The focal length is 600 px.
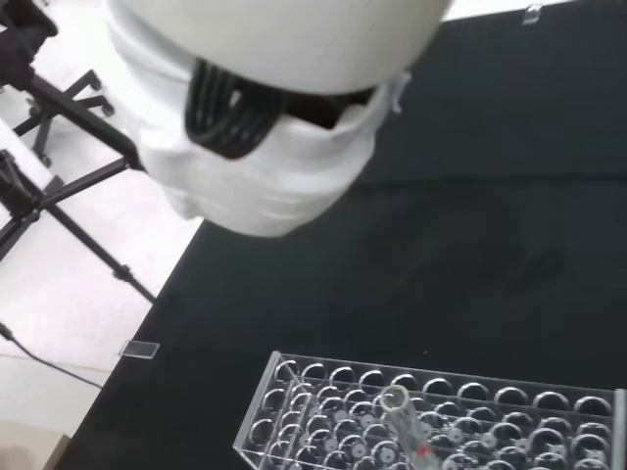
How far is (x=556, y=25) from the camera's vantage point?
0.759 m

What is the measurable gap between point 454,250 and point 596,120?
0.693 ft

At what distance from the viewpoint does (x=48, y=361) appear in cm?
188.2

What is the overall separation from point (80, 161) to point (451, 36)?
2.301m

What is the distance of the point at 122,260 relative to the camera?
6.916 feet

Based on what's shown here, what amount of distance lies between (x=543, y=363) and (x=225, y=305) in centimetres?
31.8

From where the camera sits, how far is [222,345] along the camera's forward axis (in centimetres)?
59.4

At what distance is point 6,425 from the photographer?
2.067 ft

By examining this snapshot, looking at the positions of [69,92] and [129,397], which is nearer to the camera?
[129,397]

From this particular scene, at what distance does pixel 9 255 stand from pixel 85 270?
48.2 cm

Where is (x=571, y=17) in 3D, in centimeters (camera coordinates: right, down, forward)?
(32.1, -27.6, 76.1)

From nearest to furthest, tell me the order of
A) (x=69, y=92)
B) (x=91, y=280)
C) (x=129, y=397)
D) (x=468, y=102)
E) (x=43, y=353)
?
(x=129, y=397)
(x=468, y=102)
(x=43, y=353)
(x=91, y=280)
(x=69, y=92)

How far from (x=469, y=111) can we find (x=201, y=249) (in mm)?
356

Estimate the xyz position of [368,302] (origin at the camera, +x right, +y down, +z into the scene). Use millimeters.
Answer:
(50, 63, 565)

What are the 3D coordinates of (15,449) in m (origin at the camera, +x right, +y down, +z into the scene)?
(-0.300, 0.214, 0.602)

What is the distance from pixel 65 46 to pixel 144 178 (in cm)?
174.2

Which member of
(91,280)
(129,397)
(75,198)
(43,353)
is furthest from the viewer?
(75,198)

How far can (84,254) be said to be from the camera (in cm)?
219.7

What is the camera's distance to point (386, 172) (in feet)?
2.245

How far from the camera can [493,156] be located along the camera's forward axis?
641 millimetres

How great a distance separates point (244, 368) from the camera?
56.4 centimetres

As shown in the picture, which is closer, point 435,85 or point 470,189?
point 470,189

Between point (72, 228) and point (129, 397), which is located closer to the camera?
point (129, 397)
